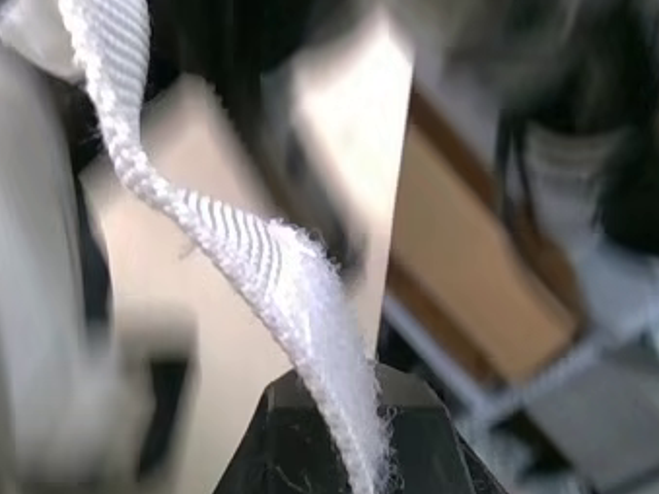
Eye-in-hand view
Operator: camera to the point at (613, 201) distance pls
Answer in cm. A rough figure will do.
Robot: 26 centimetres
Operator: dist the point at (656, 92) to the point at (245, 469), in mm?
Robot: 194 millimetres
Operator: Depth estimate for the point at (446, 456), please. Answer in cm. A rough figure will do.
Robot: 7 centimetres
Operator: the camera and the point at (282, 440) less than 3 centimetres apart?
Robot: no
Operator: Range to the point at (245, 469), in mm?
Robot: 70 millimetres
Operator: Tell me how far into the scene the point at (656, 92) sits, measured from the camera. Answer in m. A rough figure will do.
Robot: 0.23 metres
